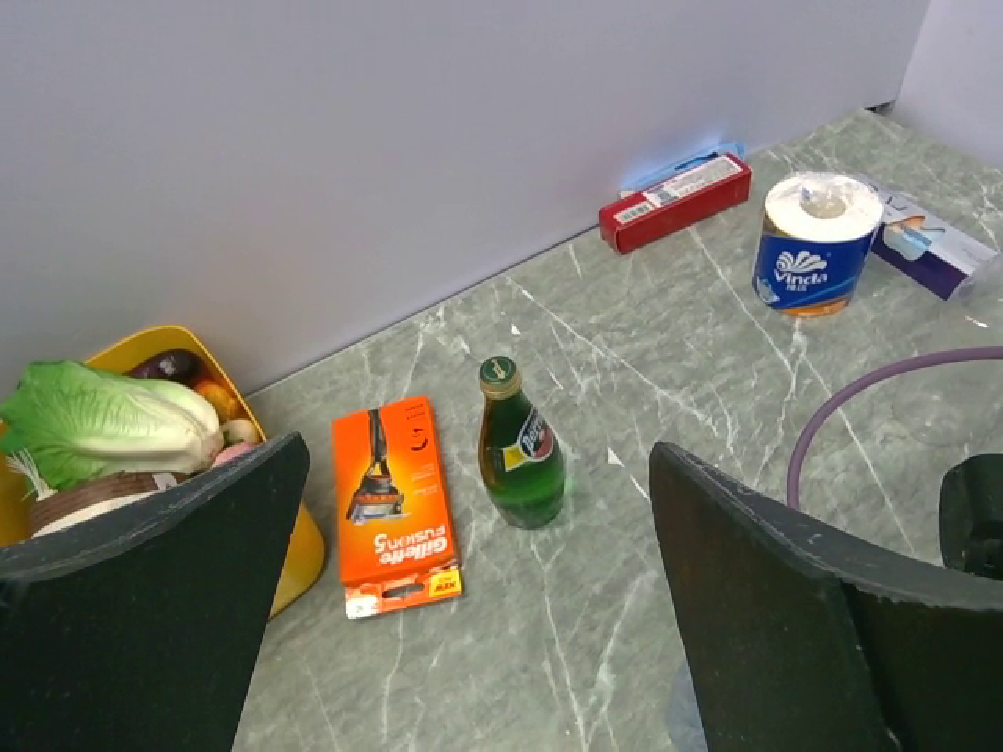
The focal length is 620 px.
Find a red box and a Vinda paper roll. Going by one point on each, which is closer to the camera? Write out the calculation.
Red box: pixel (674, 202), depth: about 71.8 cm
Vinda paper roll: pixel (815, 242), depth: about 56.2 cm
Comparison: 56.2 < 71.8
Answer: Vinda paper roll
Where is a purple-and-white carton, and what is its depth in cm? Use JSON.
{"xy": [933, 242], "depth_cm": 61.7}
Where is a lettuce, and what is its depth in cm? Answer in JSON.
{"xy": [102, 425], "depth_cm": 48.8}
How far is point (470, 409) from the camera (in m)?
0.632
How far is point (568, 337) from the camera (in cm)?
67.1
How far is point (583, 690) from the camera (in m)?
0.454
